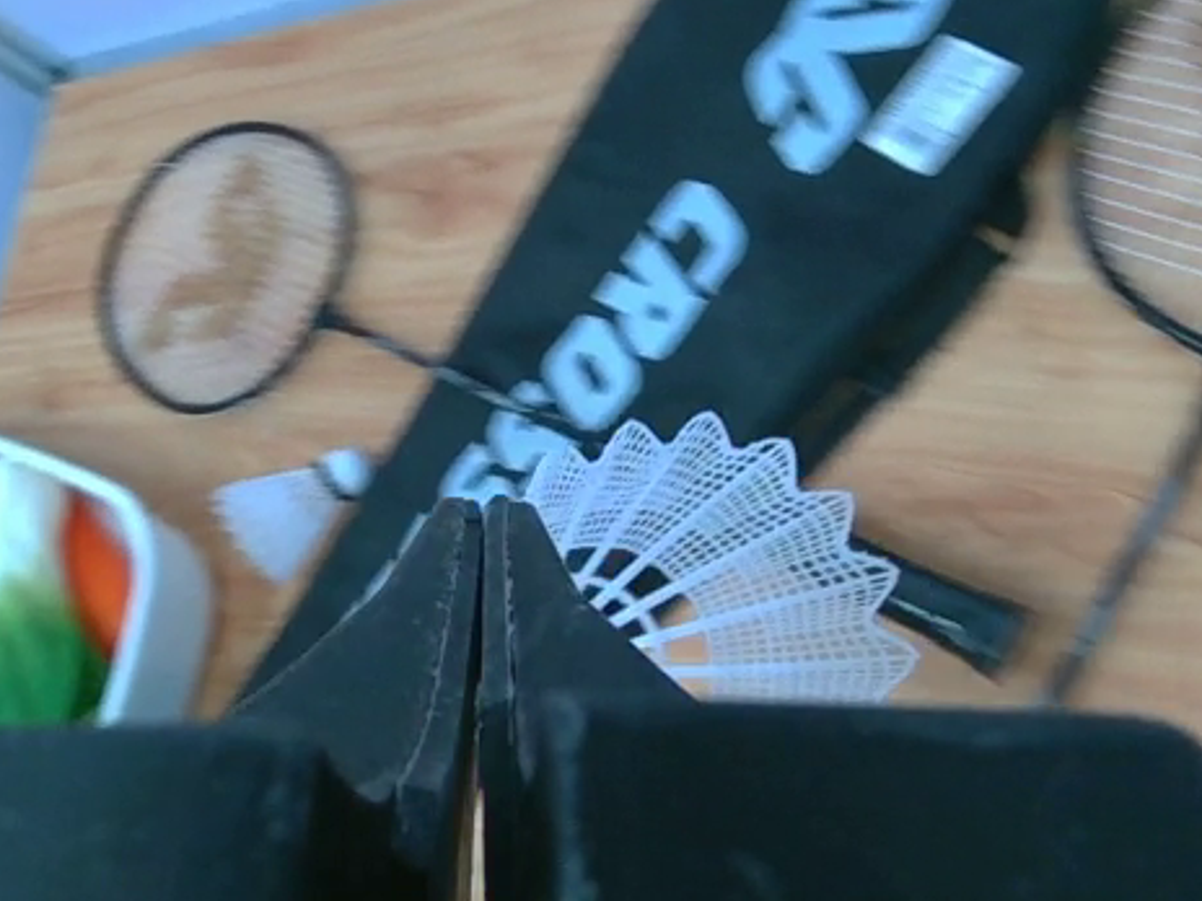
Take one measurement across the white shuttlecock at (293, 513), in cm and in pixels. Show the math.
Actual span ≈ 8.0 cm
Edge pixels: (235, 543), (369, 476)
Apparent span = √((369 − 235)² + (543 − 476)²) = 150 px
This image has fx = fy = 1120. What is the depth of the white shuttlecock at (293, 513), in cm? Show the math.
Distance = focal length × actual span / apparent span = 1120 × 8.0 / 150 = 59.7 cm
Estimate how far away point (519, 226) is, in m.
0.617
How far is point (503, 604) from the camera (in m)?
0.103
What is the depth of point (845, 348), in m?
0.491
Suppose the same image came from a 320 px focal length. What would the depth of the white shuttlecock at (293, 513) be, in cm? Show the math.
Distance = focal length × actual span / apparent span = 320 × 8.0 / 150 = 17.1 cm
